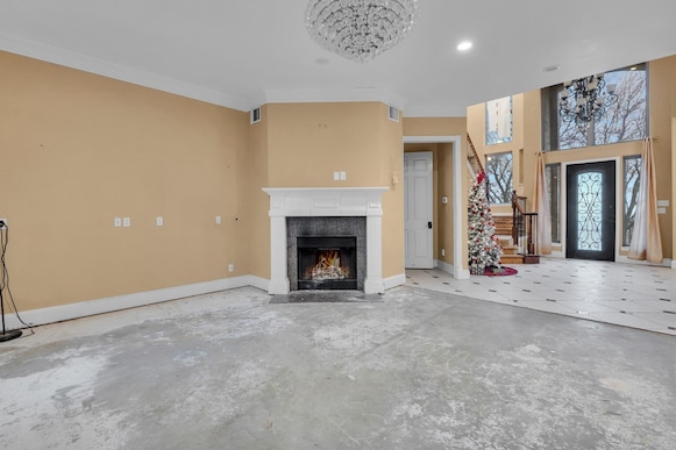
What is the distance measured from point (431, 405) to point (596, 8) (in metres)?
3.80

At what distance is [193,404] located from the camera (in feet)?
6.84

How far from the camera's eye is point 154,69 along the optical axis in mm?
4096

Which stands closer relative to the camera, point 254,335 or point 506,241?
point 254,335

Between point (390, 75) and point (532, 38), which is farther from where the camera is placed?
point (390, 75)

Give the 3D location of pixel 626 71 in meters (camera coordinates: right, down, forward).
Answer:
(6.72, -3.59, 7.40)

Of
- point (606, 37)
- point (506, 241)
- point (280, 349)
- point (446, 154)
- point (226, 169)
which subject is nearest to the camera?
point (280, 349)

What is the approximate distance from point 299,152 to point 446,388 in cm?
366

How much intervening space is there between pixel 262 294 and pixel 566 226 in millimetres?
7905

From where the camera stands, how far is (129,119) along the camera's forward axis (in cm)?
413

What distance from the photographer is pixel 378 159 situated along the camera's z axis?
486 cm

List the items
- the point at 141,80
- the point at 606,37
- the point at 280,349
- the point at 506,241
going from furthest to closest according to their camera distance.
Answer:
1. the point at 506,241
2. the point at 141,80
3. the point at 606,37
4. the point at 280,349

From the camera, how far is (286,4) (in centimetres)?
284

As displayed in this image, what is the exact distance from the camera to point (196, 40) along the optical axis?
3410 millimetres

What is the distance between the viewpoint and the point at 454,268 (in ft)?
19.9

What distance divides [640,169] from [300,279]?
7.94 m

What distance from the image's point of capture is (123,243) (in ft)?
13.6

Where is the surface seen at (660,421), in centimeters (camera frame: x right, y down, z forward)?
(190, 116, 193)

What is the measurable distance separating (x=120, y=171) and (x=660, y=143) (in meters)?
10.2

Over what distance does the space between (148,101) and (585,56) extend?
5713 mm

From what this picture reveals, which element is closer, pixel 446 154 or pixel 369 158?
pixel 369 158

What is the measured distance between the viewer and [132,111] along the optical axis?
163 inches

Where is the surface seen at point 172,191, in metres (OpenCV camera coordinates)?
(-2.42, -0.50, 4.53)
